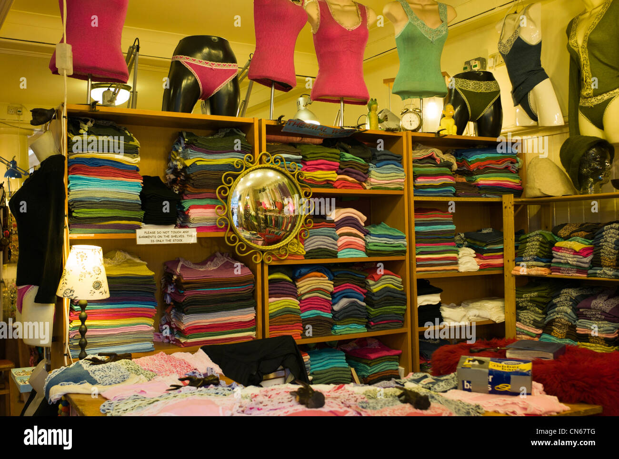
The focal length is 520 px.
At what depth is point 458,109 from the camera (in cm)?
360

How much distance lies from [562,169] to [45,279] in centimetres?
311

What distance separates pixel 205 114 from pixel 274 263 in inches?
34.5

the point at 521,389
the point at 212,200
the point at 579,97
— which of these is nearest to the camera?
the point at 521,389

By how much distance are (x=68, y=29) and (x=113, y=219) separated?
0.88 m

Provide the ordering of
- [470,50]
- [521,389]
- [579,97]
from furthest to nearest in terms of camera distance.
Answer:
1. [470,50]
2. [579,97]
3. [521,389]

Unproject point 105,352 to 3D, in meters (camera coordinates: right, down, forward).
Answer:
(-0.96, 0.58, 2.48)

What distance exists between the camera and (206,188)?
2.76 meters

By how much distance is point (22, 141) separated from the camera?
773cm

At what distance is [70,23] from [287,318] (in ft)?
5.91

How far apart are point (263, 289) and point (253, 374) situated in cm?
67

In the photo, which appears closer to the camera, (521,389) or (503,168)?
(521,389)

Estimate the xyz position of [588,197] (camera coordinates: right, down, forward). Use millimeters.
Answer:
(1582, -182, 2973)

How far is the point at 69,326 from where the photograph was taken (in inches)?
93.2

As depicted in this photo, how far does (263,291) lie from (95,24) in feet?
5.03

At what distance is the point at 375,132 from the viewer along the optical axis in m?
3.24

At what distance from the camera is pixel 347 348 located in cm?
332

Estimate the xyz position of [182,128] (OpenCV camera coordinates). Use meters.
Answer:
(-0.72, -0.58, 3.00)

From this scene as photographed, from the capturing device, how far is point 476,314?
11.6 feet

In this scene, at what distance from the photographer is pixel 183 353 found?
226 centimetres

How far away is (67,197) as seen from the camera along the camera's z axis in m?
2.43

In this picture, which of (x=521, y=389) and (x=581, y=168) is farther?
(x=581, y=168)

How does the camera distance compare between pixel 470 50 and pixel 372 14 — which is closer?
pixel 372 14
